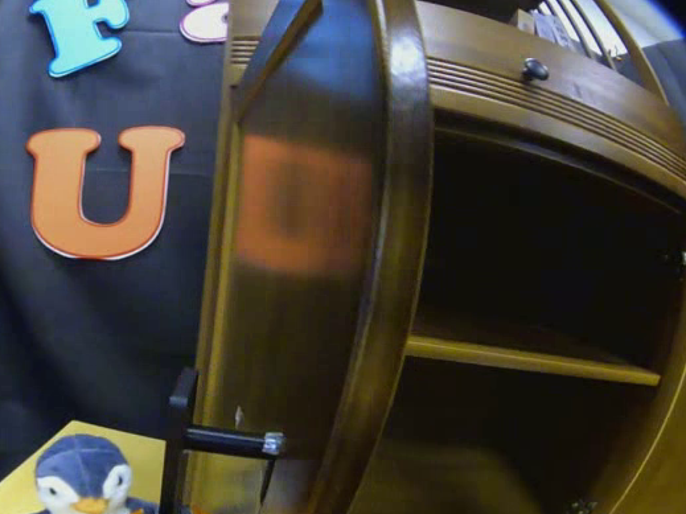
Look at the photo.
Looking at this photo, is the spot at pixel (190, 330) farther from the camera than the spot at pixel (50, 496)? yes
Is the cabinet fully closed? No, it's open.
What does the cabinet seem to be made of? Dark brown wood
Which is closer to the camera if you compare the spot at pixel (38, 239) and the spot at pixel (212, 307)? the spot at pixel (212, 307)
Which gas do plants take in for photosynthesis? Carbon dioxide
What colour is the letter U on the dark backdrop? The letter U is orange.
